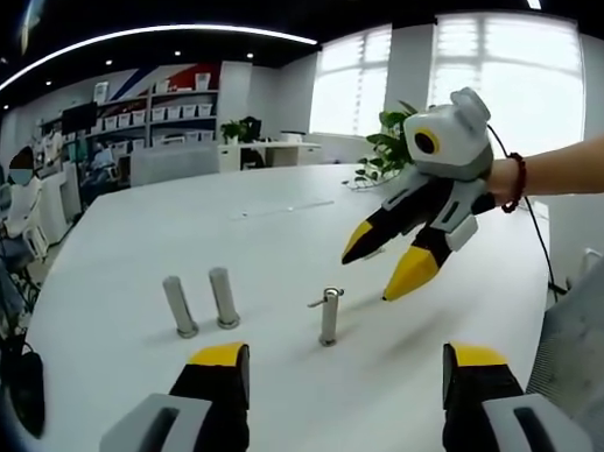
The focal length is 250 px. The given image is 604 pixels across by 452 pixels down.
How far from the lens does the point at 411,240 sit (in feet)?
1.51

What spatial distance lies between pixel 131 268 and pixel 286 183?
2.065 ft

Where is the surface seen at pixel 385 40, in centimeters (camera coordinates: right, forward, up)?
(102.6, 261.0, 265.0)

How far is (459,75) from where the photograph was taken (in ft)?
6.18

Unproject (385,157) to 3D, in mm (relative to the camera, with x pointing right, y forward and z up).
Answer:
(301, 855, 257)

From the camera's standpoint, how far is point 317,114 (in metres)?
4.11

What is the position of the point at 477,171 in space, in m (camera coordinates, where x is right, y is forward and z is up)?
(0.150, 0.172, 0.050)

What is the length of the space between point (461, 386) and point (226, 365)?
0.09m

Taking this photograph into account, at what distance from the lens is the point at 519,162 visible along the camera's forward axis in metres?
0.18

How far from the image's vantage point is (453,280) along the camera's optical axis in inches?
12.86

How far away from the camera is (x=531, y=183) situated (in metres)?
0.18

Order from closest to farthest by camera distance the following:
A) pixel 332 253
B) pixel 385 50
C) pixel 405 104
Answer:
pixel 332 253 → pixel 405 104 → pixel 385 50

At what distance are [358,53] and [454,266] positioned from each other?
389.8cm

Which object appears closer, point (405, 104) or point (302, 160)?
point (405, 104)

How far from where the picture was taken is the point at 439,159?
189 mm

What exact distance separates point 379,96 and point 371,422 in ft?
11.56

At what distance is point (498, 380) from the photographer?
0.05 metres

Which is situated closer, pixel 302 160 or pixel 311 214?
pixel 311 214

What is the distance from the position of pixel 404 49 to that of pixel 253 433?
11.386ft

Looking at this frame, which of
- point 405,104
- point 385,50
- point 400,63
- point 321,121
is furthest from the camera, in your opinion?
point 321,121

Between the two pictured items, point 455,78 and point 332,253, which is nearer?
point 332,253

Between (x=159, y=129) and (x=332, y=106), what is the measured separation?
132.98 inches

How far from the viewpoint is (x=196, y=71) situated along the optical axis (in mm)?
4189
